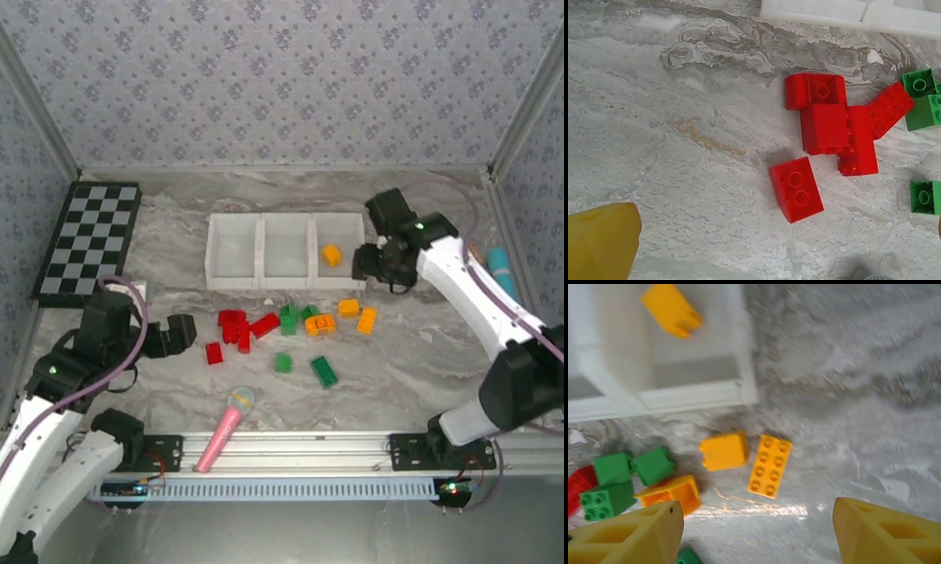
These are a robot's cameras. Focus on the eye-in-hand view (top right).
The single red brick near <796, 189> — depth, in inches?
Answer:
Depth: 10 in.
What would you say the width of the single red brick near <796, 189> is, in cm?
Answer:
Approximately 4 cm.
